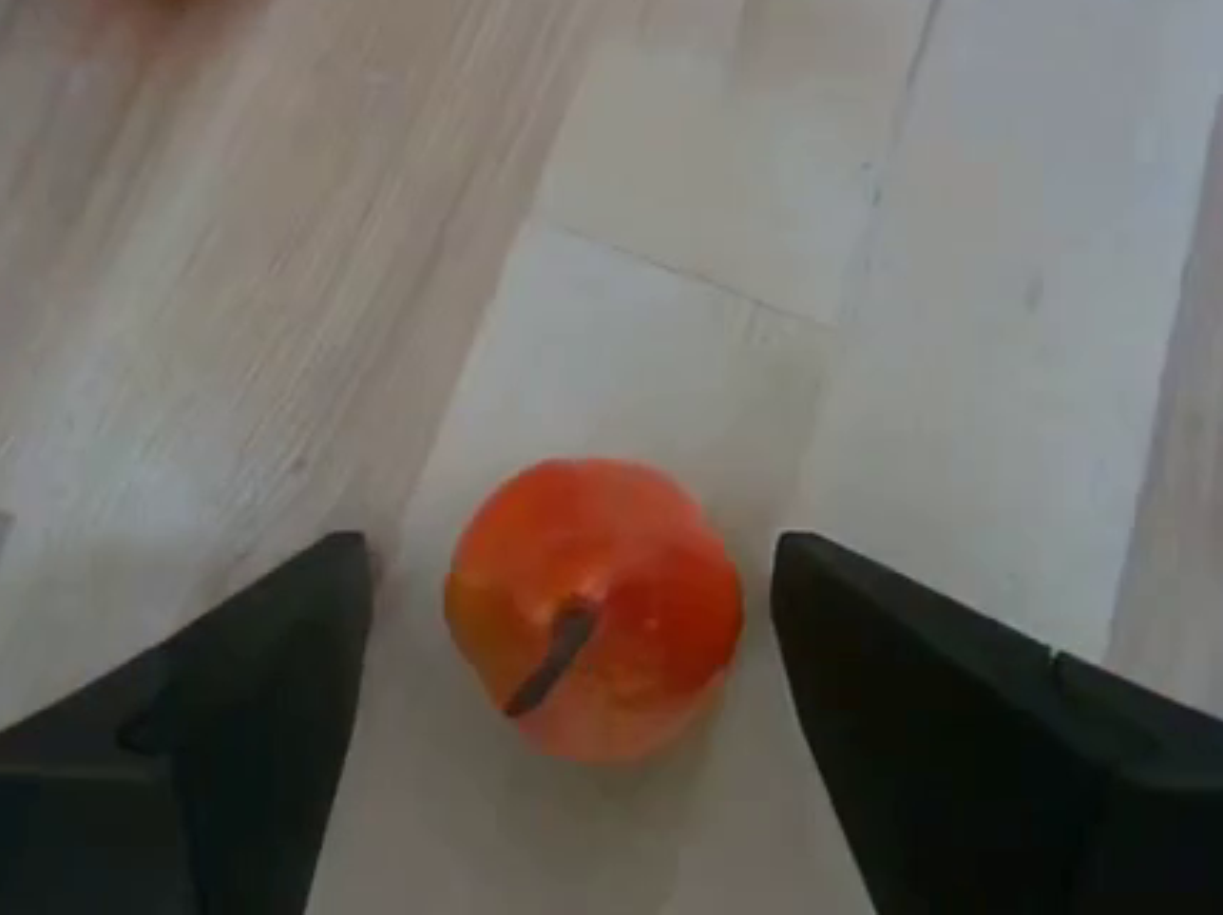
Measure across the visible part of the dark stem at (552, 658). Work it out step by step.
True size ≈ 1.3 cm
Edge pixels: (515, 717), (590, 599)
Apparent size = √((590 − 515)² + (717 − 599)²) = 140 px
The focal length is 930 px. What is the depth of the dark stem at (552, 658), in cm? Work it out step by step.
Depth = focal length × true size / apparent size = 930 × 1.3 / 140 = 8.6 cm
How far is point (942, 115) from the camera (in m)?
0.13
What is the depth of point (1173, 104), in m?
0.13
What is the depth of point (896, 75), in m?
0.13
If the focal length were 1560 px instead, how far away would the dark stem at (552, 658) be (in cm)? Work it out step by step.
Depth = focal length × true size / apparent size = 1560 × 1.3 / 140 = 14.5 cm
